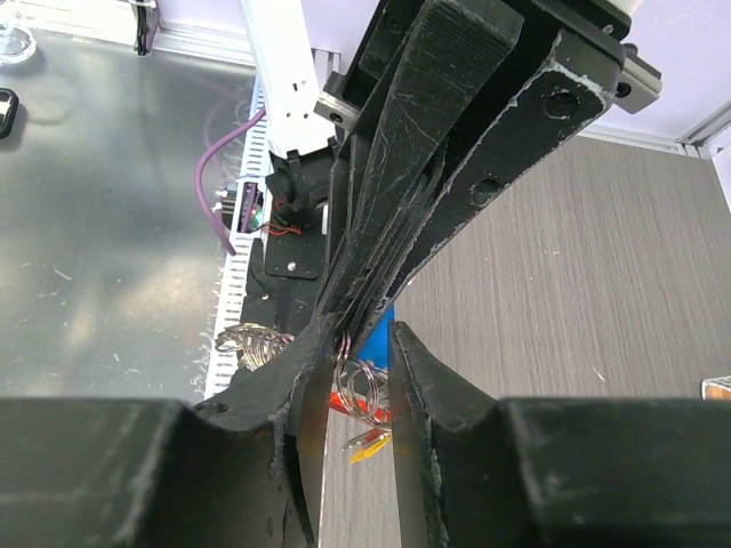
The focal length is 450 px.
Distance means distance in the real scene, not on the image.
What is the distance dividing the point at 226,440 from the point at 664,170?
3.107 ft

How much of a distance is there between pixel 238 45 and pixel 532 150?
0.70 m

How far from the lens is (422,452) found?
0.202ft

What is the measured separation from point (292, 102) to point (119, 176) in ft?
0.96

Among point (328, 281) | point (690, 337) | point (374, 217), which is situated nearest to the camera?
point (374, 217)

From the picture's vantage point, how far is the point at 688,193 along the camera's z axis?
2.568 ft

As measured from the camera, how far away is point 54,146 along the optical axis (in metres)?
0.58

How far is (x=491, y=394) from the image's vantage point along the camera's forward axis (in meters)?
0.57

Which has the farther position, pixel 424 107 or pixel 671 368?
pixel 671 368

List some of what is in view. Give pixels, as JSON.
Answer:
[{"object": "silver rings", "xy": [368, 384]}]

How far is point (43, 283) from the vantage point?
0.51 metres

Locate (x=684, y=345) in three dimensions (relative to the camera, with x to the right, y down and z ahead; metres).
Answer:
(0.471, 0.107, 0.656)

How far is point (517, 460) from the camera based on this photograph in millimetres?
34

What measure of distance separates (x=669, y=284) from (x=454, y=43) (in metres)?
0.75

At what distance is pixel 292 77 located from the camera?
428mm

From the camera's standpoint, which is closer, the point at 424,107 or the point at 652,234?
the point at 424,107

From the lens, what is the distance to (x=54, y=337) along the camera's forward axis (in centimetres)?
49.2

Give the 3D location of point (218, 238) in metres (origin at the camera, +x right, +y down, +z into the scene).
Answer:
(-0.192, -0.046, 0.576)
